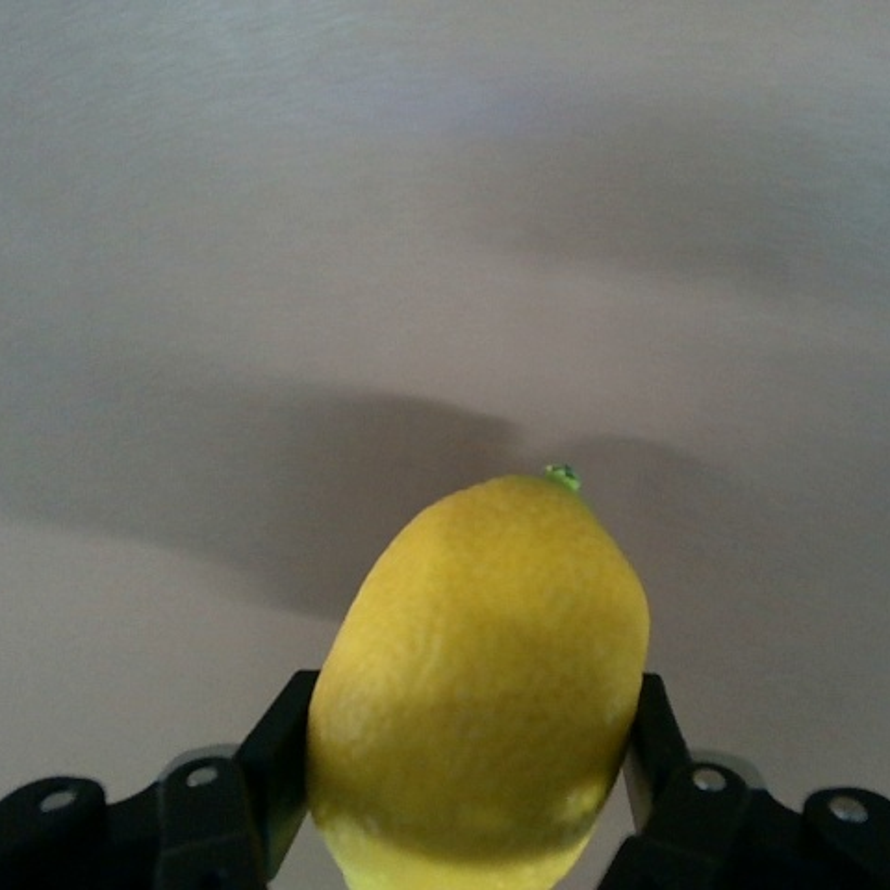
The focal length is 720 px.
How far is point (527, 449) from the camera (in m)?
0.186
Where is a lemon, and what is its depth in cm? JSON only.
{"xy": [475, 694], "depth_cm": 11.1}
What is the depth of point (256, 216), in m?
0.163
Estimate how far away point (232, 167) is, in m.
0.159
